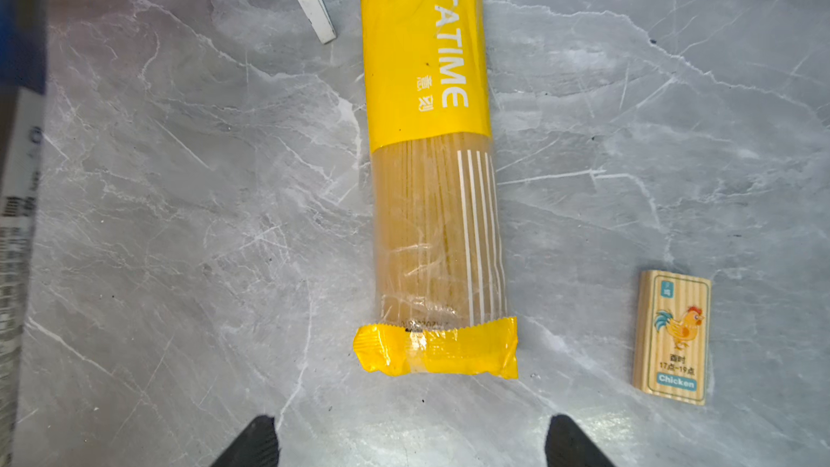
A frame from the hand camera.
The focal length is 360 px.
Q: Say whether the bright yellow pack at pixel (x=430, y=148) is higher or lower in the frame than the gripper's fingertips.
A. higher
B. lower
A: A. higher
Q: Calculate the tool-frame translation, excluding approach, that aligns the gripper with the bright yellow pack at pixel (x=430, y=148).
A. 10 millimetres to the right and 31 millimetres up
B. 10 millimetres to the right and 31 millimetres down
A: A. 10 millimetres to the right and 31 millimetres up
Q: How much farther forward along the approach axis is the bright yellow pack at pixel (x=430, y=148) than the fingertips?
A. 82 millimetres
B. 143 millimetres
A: B. 143 millimetres
